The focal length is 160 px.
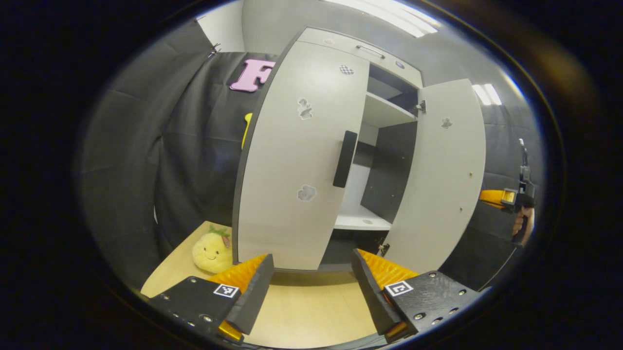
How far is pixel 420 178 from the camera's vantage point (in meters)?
0.402

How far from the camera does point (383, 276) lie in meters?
0.086

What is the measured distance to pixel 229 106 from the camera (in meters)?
0.724

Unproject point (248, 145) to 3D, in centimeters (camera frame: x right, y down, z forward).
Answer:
(-14.2, -8.3, 33.3)

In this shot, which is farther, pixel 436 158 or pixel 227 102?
pixel 227 102

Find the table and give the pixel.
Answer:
(302,311)

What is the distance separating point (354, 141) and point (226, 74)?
0.975 meters

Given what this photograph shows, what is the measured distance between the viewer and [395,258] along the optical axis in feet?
1.354

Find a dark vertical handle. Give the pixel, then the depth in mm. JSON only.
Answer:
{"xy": [344, 159], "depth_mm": 340}

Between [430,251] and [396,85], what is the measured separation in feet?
2.204

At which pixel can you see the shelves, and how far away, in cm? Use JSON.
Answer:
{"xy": [362, 222], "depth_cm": 49.0}

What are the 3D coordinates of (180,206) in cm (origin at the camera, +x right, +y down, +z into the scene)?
(-79.5, 21.0, 69.2)

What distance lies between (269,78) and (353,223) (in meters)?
0.541

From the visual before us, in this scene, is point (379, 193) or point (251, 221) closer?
point (251, 221)

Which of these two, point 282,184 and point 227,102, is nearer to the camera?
point 282,184

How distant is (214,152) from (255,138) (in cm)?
56.9

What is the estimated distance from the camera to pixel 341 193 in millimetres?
380

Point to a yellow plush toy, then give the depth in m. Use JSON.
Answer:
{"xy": [211, 245], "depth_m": 0.411}

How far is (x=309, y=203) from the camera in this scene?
0.379m

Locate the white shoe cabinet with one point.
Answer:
(340, 46)

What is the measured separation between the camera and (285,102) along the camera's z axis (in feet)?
1.081

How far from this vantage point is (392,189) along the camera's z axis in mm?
533
